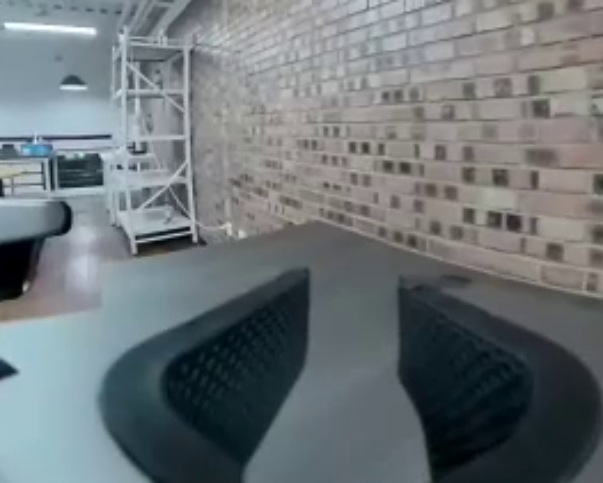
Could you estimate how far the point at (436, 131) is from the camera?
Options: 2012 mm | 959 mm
959 mm
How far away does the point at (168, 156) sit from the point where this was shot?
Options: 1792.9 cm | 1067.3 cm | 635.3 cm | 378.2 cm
378.2 cm
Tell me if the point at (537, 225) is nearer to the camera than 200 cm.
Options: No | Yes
Yes
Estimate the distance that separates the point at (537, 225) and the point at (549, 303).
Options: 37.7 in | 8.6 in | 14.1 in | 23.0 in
8.6 in
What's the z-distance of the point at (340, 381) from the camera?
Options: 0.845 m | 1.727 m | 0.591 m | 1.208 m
0.591 m
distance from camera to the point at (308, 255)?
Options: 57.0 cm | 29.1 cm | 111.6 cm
111.6 cm
